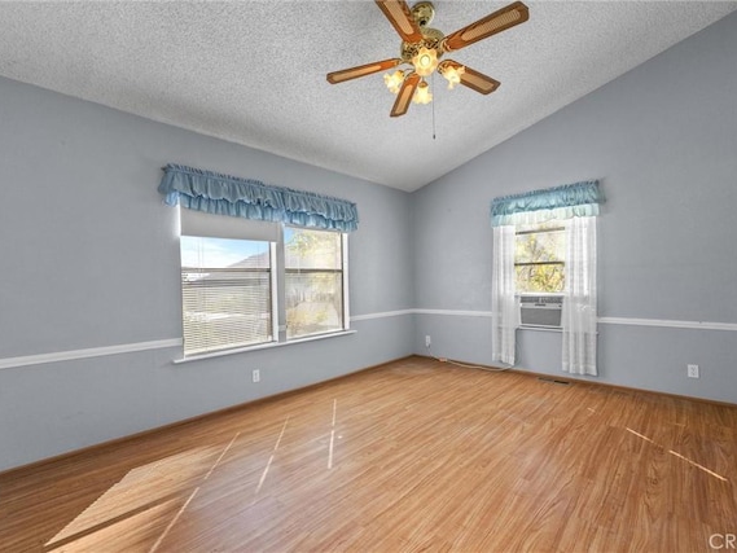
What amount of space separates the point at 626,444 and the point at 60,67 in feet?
15.9

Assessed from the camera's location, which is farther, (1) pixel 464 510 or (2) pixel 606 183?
(2) pixel 606 183

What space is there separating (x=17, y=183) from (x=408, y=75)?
279 centimetres

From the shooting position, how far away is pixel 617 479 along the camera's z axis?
2.27m

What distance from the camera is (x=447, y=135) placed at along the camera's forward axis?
4.38 metres

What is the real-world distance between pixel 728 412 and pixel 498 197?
3.19m

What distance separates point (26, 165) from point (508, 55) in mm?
3912

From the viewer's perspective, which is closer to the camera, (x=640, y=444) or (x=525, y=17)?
(x=525, y=17)

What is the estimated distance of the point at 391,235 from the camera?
18.2ft

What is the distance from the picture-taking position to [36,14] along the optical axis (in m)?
2.09

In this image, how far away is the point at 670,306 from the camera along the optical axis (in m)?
3.74

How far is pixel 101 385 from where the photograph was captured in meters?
2.82

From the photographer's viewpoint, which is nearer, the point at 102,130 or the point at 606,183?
the point at 102,130

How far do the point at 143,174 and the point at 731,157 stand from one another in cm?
532

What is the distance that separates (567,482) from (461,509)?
758 mm

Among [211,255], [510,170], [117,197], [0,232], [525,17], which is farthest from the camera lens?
[510,170]

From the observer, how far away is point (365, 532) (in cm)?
185

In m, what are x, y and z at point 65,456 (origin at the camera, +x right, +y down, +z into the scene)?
(-2.21, 1.31, 2.65)

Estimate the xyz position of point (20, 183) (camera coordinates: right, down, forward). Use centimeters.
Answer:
(-242, -65, 252)

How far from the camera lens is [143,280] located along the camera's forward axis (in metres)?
3.05

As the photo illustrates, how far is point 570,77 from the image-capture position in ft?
12.5

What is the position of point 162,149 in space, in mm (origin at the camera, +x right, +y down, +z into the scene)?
(-1804, -1112, 3175)

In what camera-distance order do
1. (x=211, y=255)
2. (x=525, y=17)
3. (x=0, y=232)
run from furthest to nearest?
(x=211, y=255) → (x=0, y=232) → (x=525, y=17)
